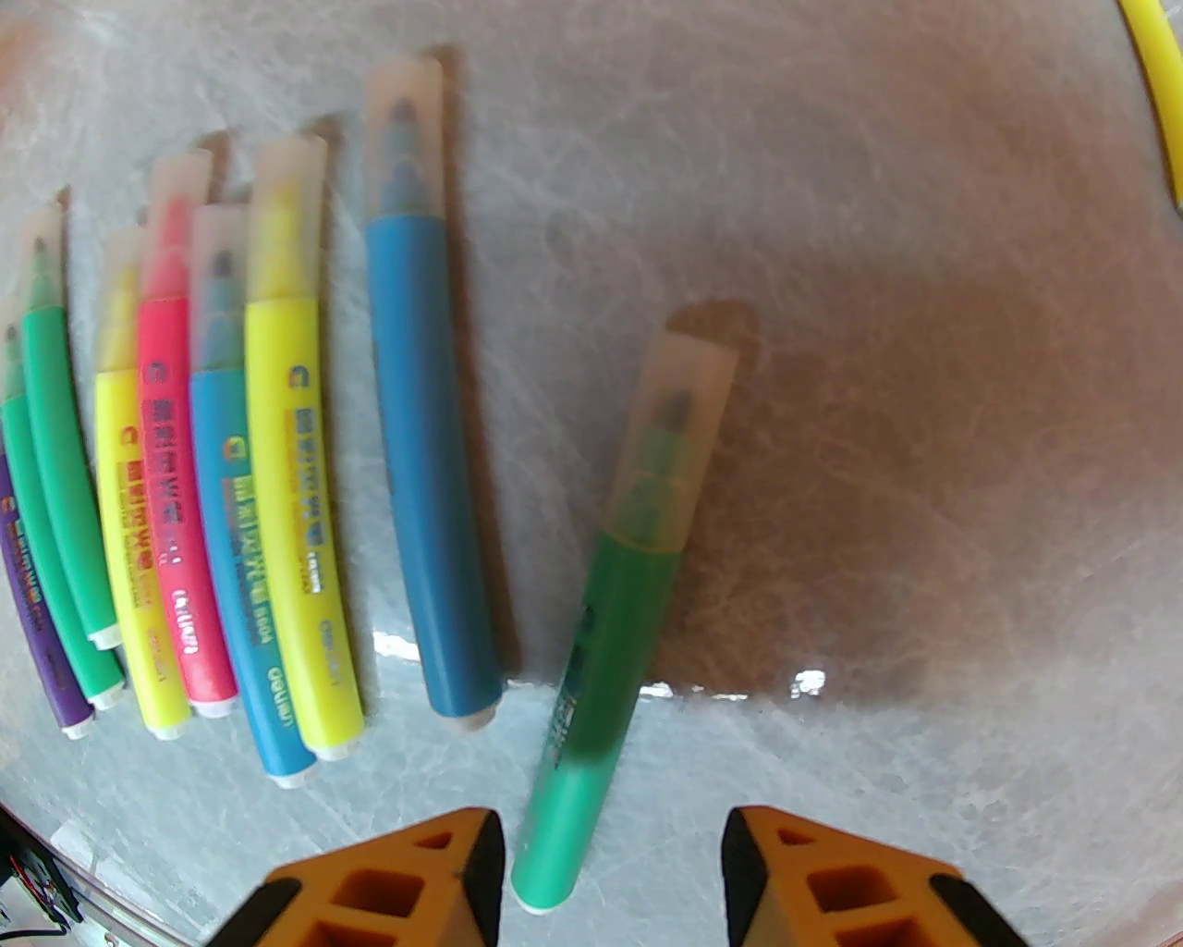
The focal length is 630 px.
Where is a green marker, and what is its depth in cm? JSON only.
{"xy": [602, 646], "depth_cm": 11.1}
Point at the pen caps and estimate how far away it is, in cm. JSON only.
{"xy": [406, 129], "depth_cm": 10.3}
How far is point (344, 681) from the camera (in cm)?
12.1
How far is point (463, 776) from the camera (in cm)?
13.3
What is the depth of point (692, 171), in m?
0.101
